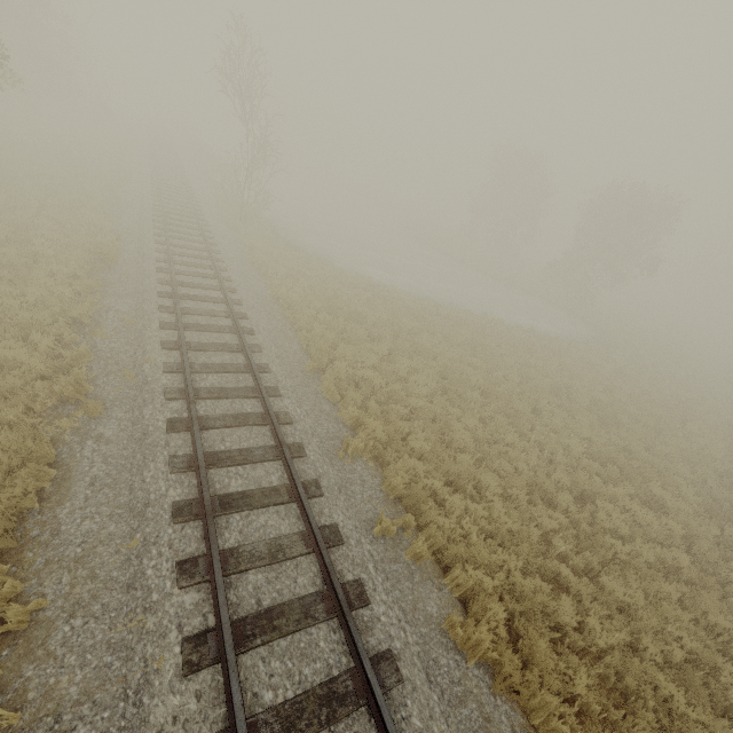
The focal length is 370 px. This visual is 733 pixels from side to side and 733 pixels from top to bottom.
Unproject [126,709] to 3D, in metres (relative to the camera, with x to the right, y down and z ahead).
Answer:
(-2.55, 3.65, 3.90)

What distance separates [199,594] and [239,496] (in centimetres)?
159

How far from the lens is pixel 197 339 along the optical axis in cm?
989

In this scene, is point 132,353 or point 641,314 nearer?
point 132,353

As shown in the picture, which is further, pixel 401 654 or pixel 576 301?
pixel 576 301

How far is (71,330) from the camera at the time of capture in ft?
30.1

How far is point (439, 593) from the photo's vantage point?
6.19 m

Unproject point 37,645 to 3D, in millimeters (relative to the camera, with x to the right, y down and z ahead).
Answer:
(-3713, 3145, 4133)

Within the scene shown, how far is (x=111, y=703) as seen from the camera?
12.8 feet

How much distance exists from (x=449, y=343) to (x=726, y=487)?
36.9 feet

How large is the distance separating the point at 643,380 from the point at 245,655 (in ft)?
80.3

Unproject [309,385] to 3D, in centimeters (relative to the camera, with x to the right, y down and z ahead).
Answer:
(-155, 52, 1002)

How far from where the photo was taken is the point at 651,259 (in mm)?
31484

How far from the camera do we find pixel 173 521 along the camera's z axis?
18.1 ft

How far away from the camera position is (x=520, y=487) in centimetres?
945

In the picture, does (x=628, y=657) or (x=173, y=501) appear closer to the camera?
(x=173, y=501)

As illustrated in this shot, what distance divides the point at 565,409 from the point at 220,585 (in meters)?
14.2

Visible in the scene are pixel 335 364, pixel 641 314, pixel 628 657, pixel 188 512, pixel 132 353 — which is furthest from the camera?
pixel 641 314

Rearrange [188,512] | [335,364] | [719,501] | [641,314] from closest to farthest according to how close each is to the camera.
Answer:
[188,512]
[335,364]
[719,501]
[641,314]

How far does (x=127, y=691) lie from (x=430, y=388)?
9.54 metres

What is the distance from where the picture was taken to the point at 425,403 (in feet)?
37.3
